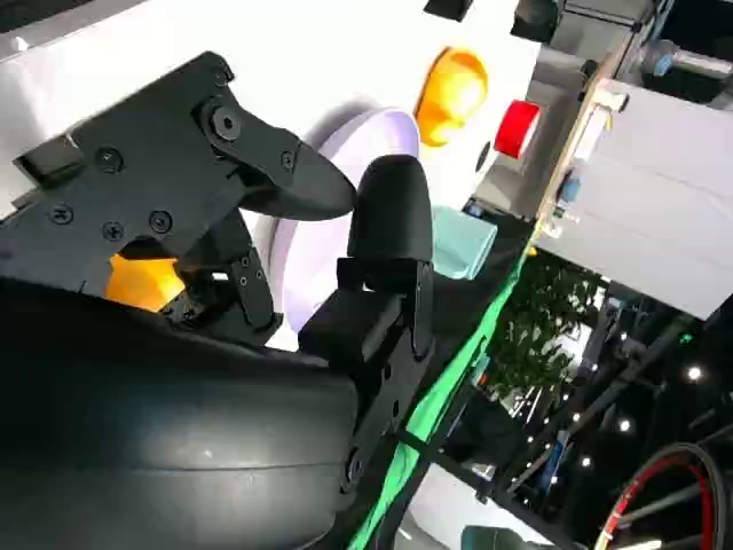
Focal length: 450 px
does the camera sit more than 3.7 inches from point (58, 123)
yes

